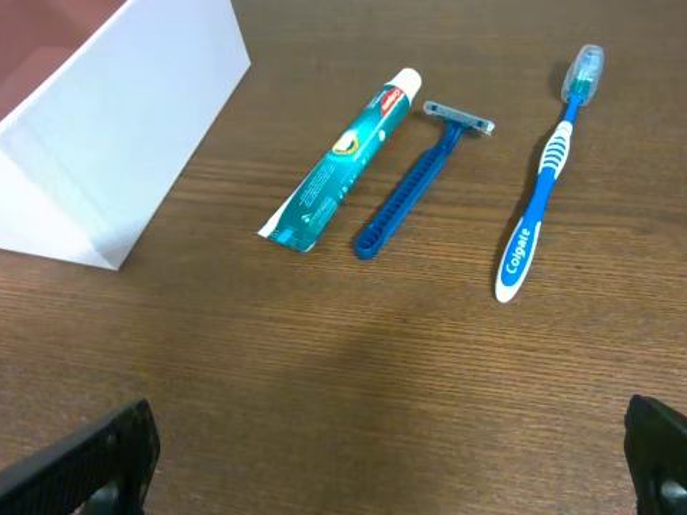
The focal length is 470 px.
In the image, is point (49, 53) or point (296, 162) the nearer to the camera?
point (296, 162)

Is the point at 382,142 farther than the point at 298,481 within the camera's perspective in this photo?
Yes

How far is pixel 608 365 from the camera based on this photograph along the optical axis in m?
0.19

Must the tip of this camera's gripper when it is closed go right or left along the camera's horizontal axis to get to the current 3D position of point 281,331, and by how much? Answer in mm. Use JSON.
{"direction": "left", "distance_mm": 37}

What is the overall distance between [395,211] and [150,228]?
143 millimetres

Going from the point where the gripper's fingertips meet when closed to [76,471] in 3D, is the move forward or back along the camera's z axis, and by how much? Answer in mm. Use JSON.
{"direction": "back", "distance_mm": 19}

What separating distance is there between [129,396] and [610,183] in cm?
27.1

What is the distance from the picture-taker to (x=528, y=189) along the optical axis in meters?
0.26

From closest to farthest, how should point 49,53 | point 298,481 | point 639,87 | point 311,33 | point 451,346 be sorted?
point 298,481 → point 451,346 → point 639,87 → point 311,33 → point 49,53

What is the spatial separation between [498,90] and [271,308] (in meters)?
0.21

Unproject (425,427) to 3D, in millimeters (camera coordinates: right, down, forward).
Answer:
(35, 71, 192)

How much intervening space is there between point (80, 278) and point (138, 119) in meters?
0.09

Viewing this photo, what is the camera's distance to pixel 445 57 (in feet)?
1.10

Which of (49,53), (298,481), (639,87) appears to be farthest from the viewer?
(49,53)

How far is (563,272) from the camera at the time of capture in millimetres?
223

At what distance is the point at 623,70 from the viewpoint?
0.30 meters

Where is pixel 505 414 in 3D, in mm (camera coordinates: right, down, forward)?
(68, 66, 190)

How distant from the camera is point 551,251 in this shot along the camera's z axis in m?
0.23

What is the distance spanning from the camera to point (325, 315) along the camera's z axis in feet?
0.75

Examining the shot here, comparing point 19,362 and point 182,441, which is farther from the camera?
point 19,362

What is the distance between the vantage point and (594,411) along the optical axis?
0.18 meters

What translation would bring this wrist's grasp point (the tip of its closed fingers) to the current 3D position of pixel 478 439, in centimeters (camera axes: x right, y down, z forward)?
(4.8, 4.0, 9.1)

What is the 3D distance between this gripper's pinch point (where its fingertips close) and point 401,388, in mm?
113

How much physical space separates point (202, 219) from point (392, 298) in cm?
12.4

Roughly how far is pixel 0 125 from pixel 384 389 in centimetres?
18.9

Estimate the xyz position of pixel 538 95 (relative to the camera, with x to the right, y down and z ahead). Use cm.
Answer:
(13.1, -10.9, 29.9)

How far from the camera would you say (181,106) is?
288 millimetres
